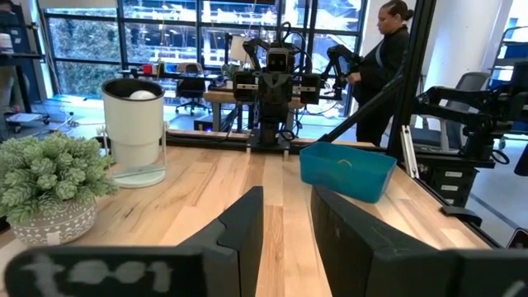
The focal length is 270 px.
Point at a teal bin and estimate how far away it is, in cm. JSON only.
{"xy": [352, 170], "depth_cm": 52.1}
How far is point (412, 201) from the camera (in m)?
0.538
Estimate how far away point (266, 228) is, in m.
0.424
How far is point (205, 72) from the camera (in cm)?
419.7
